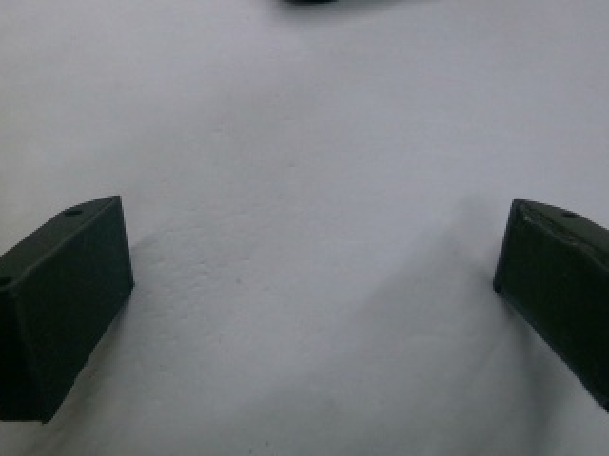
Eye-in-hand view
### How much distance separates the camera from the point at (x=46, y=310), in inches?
around 2.5 inches

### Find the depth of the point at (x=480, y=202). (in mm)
around 111 millimeters

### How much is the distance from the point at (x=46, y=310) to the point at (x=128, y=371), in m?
around 0.031 meters

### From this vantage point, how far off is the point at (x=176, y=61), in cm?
around 12.6 centimeters

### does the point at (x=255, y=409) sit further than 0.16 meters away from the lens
no

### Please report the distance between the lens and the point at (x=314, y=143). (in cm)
around 11.6 centimeters

